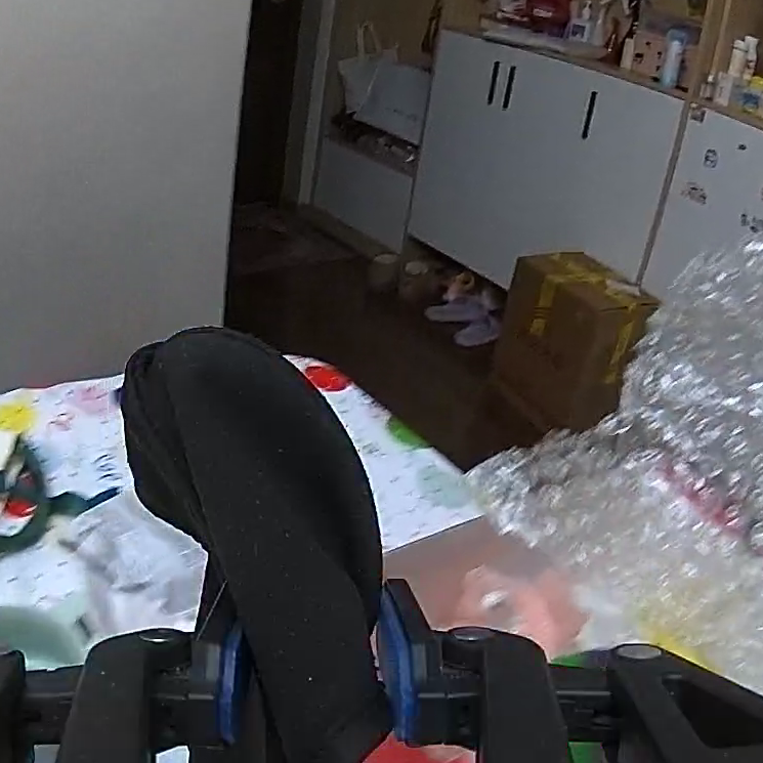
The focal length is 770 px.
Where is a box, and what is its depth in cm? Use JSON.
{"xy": [575, 322], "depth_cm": 194.6}
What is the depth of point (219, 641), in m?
0.111
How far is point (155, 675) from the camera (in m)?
0.093
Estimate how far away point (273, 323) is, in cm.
249.6
